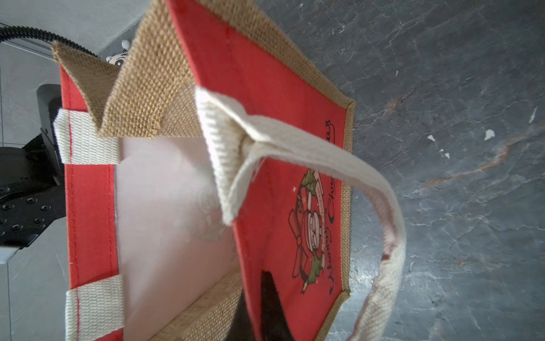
Q: Which one is farther, camera-wise: pixel column 154, row 90 or pixel column 421, row 271?
A: pixel column 421, row 271
Q: Which of the two, pixel column 241, row 244 or pixel column 343, row 120, is further from the camera?
A: pixel column 343, row 120
Q: How distant is pixel column 403, row 189 from pixel column 477, row 139? A rough figure will do. Don't use digits.
A: nine centimetres
Q: Estimate the camera's range to pixel column 403, row 189. A rough figure will do. Don't use digits.
A: twenty-four centimetres
Q: which of pixel column 477, row 139 and pixel column 86, row 288 does the camera see from farther away
A: pixel column 477, row 139
Q: Now find how far pixel column 86, row 288 is from pixel column 154, row 90. A rough figure will do. Don't use digits.
A: sixteen centimetres
Q: I want to know how far pixel column 241, row 244 is from pixel column 343, row 120. A rough figure will do. Don't use digits.
A: twenty-three centimetres
